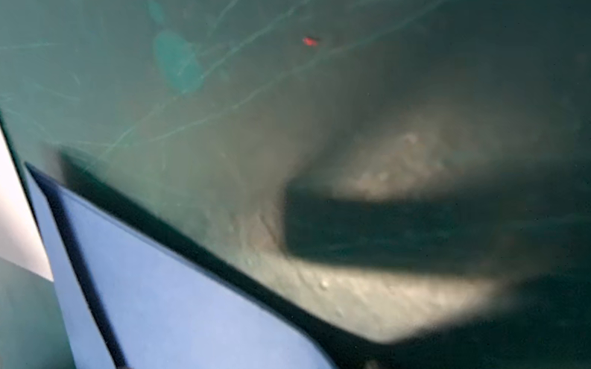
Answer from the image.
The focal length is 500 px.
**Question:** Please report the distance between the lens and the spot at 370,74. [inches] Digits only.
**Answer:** 2.9

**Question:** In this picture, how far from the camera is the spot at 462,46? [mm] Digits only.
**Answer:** 65

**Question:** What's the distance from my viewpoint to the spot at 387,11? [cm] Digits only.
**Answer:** 6.8

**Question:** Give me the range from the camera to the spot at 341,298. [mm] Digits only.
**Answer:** 97

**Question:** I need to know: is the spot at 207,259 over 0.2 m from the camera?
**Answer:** no

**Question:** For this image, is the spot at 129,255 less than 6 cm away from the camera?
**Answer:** no

